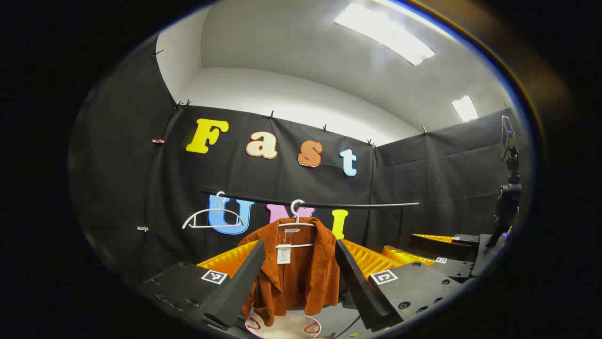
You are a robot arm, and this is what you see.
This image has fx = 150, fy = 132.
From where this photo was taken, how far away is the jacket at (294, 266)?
I'd say 468 millimeters.
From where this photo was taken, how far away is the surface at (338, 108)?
I'd say 1922 millimeters.
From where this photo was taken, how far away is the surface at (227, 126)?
I'd say 1085 millimeters.
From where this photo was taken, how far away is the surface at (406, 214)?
I'd say 821 millimeters.
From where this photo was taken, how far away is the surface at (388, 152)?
I'd say 1074 millimeters.
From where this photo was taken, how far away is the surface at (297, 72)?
I'd say 1945 millimeters.
